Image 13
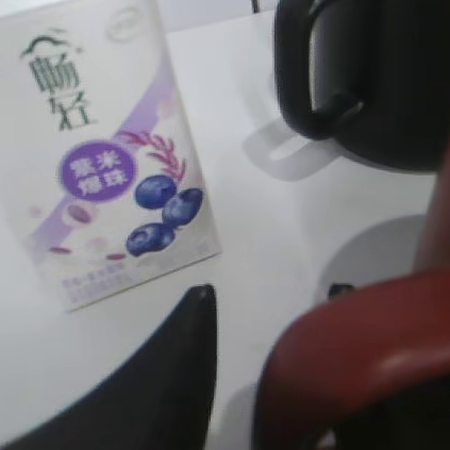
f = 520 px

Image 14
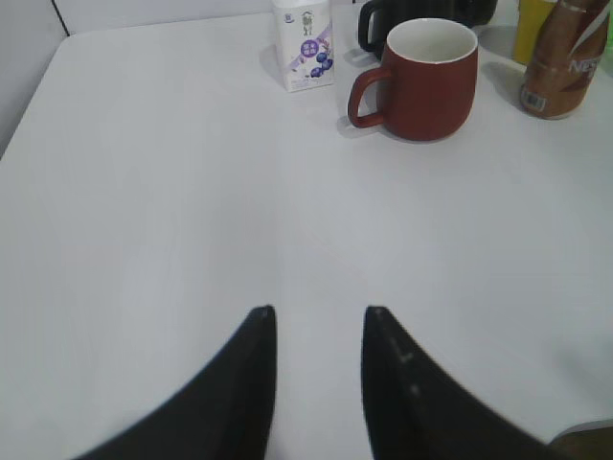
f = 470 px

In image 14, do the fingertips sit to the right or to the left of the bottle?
Left.
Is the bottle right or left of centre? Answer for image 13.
Left.
